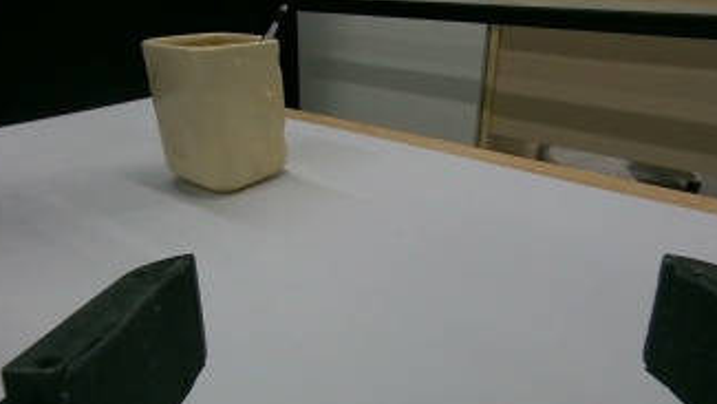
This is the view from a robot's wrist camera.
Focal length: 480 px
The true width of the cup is 10 cm.
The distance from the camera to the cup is 33 cm.
